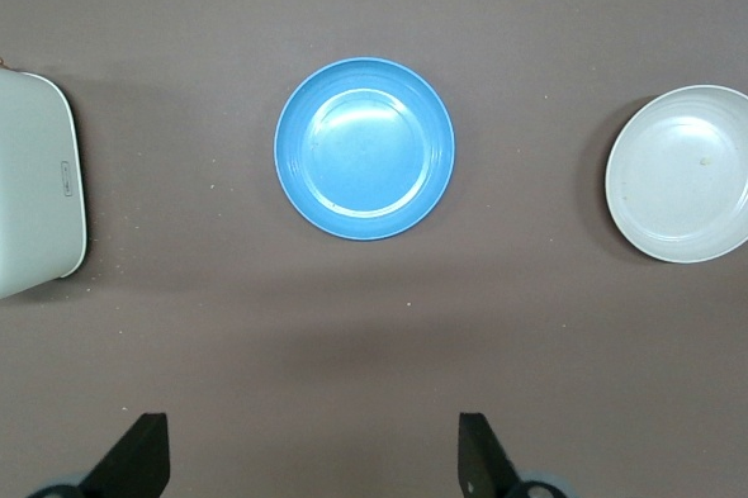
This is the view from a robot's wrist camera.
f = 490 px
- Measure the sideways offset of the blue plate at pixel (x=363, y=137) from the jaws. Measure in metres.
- Right 0.029m
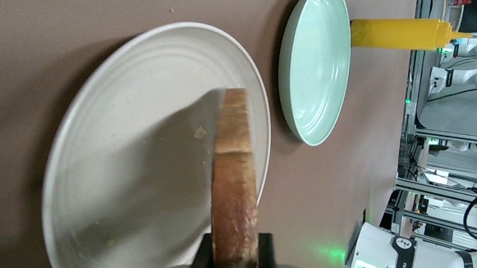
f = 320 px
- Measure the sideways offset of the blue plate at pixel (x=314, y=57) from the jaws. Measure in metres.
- Right 0.087m
